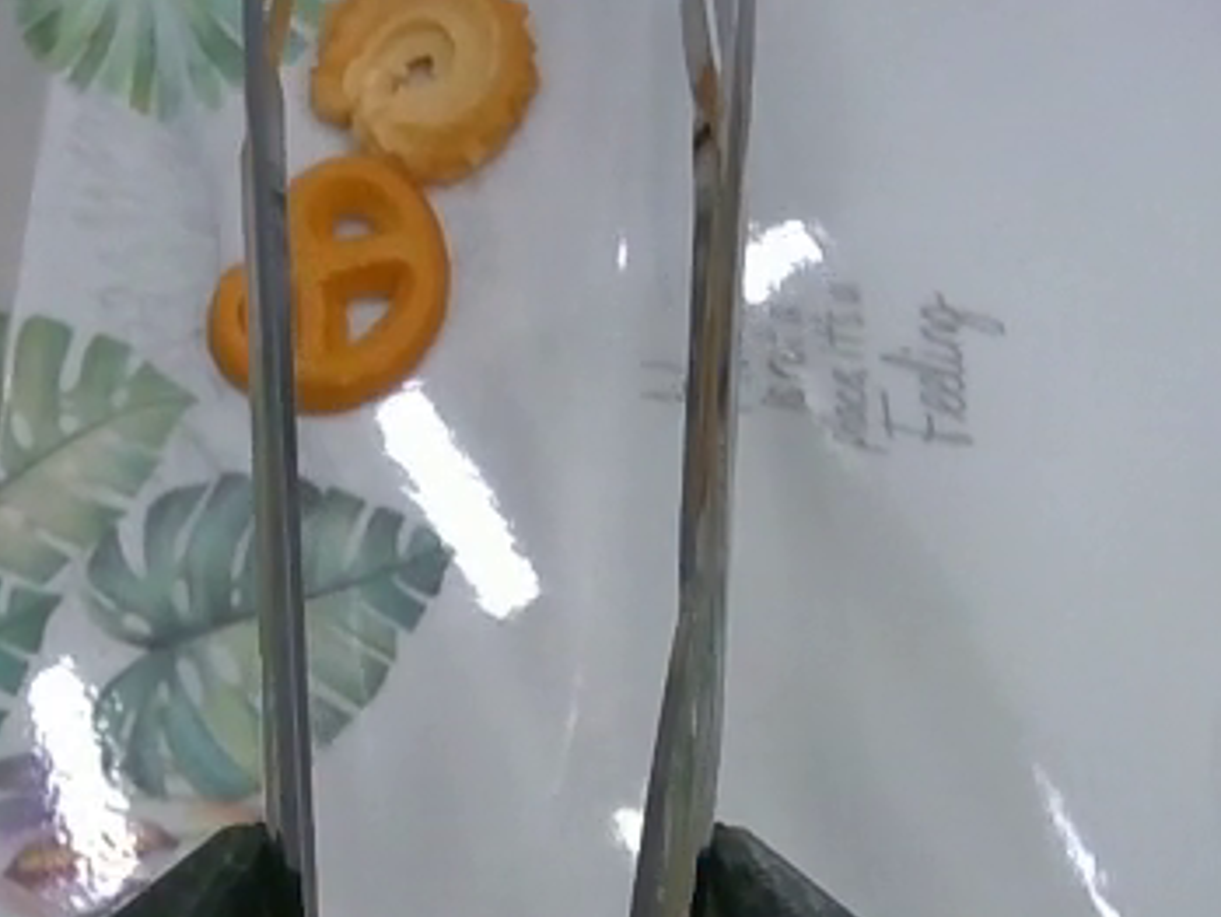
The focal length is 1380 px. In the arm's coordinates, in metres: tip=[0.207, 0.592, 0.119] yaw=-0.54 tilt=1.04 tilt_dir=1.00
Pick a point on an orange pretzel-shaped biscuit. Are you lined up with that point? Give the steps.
Orange pretzel-shaped biscuit: at (369, 232)
Where the gripper would land if lowered straight down: (459, 833)
Error right in the image: about -0.017 m
Error up in the image: about 0.106 m
Image right, in the arm's axes = (cos(yaw), sin(yaw)) = (cos(-0.54), sin(-0.54)) = (0.858, -0.514)
Image up, in the arm's axes = (-sin(yaw), cos(yaw)) = (0.514, 0.858)
Move = error right * image right + error up * image up = -0.017 * (0.858, -0.514) + 0.106 * (0.514, 0.858) = (0.040, 0.100) m
New position = tip + move = (0.207, 0.592) + (0.040, 0.100) = (0.247, 0.692) m
Distance to move = sqrt(0.040^2 + 0.100^2) = 0.108 m
Lined up (within 0.02 m)? 0.108 >= 0.02, so no
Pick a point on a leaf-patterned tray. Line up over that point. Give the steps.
Leaf-patterned tray: at (1159, 670)
Where the gripper would land if lowered straight down: (459, 833)
Error right in the image: about 0.127 m
Error up in the image: about 0.029 m
Image right, in the arm's axes = (cos(yaw), sin(yaw)) = (cos(-0.54), sin(-0.54)) = (0.858, -0.514)
Image up, in the arm's axes = (-sin(yaw), cos(yaw)) = (0.514, 0.858)
Move = error right * image right + error up * image up = 0.127 * (0.858, -0.514) + 0.029 * (0.514, 0.858) = (0.124, -0.040) m
New position = tip + move = (0.207, 0.592) + (0.124, -0.040) = (0.331, 0.552) m
Distance to move = sqrt(0.124^2 + (-0.040)^2) = 0.130 m
Lined up to begin with (within 0.02 m)? 0.130 >= 0.02, so no
